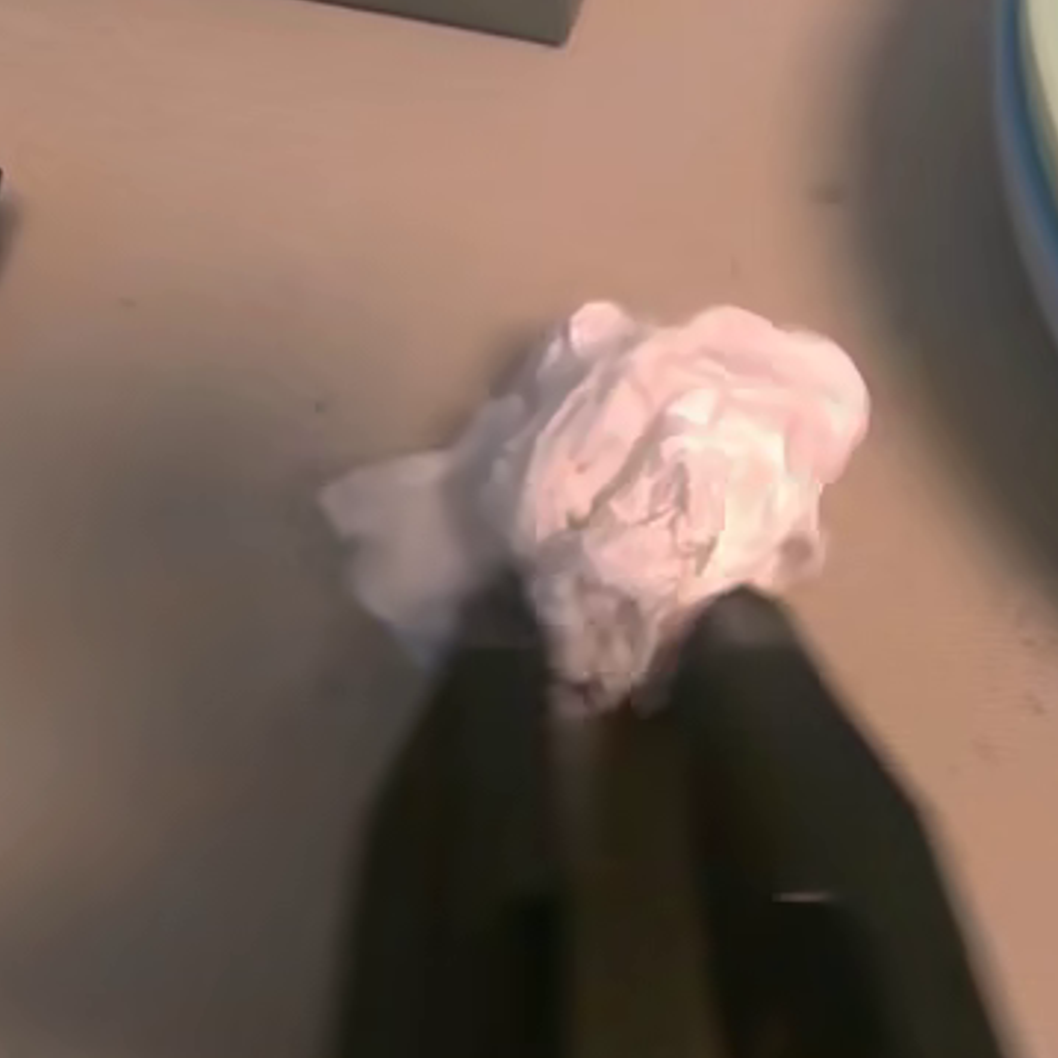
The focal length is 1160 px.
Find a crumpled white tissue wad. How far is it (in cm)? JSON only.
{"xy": [670, 490], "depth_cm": 10.1}
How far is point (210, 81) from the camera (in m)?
0.168
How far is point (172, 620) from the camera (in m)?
0.131
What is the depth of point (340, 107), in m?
0.165
